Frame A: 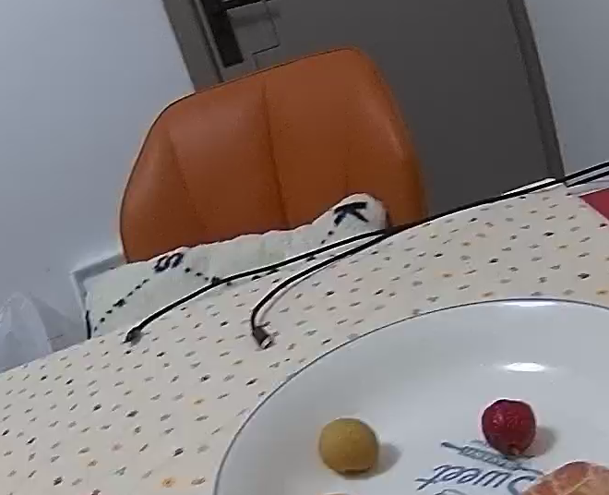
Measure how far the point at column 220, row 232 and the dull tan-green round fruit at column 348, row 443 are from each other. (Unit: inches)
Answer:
30.2 inches
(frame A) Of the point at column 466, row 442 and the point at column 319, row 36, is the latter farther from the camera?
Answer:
Yes
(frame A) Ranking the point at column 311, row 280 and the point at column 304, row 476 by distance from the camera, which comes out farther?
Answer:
The point at column 311, row 280
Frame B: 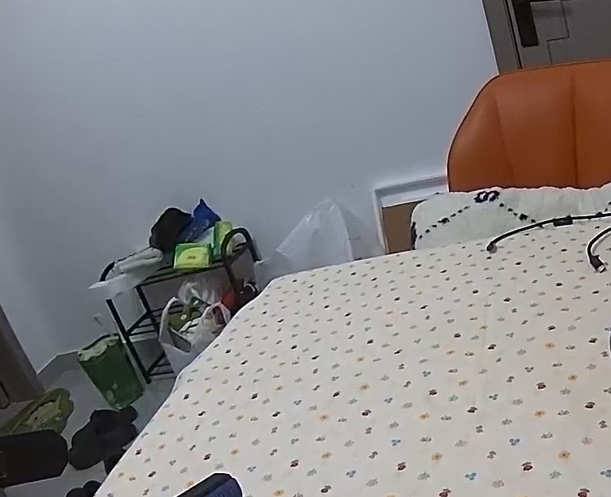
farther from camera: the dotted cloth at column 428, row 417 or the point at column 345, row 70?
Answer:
The point at column 345, row 70
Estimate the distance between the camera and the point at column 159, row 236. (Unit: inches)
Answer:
86.7 inches
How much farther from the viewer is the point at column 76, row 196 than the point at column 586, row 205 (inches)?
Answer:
60.1 inches
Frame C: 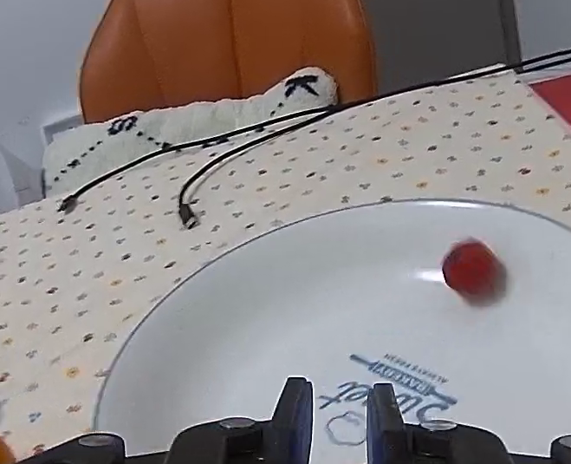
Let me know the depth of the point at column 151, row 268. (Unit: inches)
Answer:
15.9 inches
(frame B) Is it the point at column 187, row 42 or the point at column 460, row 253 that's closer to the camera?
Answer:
The point at column 460, row 253
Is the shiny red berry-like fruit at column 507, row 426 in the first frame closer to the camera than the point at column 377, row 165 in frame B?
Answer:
Yes
